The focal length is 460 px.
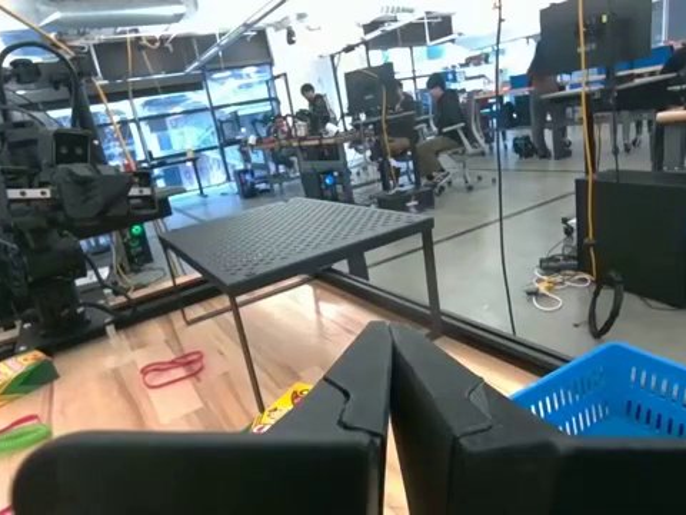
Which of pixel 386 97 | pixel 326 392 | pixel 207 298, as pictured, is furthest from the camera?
pixel 386 97

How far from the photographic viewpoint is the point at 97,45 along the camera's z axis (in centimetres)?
403.3

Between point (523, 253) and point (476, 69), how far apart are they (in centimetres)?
224.5

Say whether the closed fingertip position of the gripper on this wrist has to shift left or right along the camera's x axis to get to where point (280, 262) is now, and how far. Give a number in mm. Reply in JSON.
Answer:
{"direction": "left", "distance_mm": 66}

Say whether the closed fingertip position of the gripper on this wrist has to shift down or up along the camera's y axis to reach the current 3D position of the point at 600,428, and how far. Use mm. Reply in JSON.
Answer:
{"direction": "down", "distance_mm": 106}

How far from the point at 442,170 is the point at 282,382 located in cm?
377.4

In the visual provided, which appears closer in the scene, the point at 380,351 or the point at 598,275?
the point at 380,351

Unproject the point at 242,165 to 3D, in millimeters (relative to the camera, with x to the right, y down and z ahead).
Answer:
(-927, -850, 4300)

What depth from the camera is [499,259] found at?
2993 millimetres

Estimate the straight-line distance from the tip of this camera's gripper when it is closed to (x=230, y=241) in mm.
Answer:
434

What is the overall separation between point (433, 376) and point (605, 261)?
2.53m

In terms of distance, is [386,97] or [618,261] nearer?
[618,261]

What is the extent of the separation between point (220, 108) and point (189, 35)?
2.266 ft

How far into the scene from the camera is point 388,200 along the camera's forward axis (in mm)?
3657

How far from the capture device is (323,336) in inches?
22.06

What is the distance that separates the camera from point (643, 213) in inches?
80.38

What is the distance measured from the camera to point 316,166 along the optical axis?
12.689ft

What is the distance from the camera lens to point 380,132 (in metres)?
3.76

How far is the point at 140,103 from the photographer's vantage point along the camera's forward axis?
404.1 cm

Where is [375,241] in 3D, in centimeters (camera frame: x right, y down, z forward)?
(3.0, -1.5, 43.5)

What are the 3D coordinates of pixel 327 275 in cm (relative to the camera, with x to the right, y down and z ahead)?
(-2.3, 2.9, 73.7)

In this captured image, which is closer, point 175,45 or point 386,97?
point 386,97

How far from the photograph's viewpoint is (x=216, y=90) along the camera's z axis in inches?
169.85

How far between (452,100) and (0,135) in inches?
159.08

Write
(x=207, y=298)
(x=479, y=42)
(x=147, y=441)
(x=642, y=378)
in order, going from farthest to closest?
1. (x=479, y=42)
2. (x=207, y=298)
3. (x=642, y=378)
4. (x=147, y=441)

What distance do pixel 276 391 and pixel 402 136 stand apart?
3624 millimetres

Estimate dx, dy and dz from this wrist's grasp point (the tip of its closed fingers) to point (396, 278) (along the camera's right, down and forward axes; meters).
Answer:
(0.286, 0.096, 2.454)
